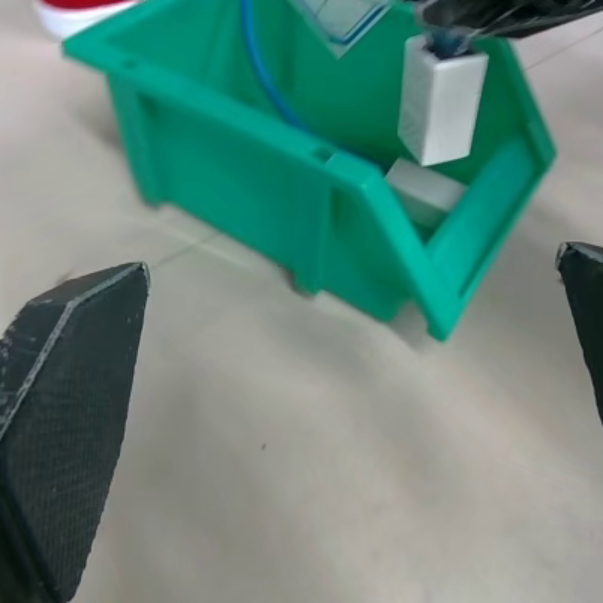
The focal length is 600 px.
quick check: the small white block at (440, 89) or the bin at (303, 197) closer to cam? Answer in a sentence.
When the small white block at (440, 89) and the bin at (303, 197) are compared by distance to the camera, the closer is the small white block.
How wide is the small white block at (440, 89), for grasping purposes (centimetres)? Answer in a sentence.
For the small white block at (440, 89), the width is 2.4 centimetres.
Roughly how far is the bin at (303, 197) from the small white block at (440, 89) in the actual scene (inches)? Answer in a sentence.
As the crow flies, the bin at (303, 197) to the small white block at (440, 89) is 2.4 inches.
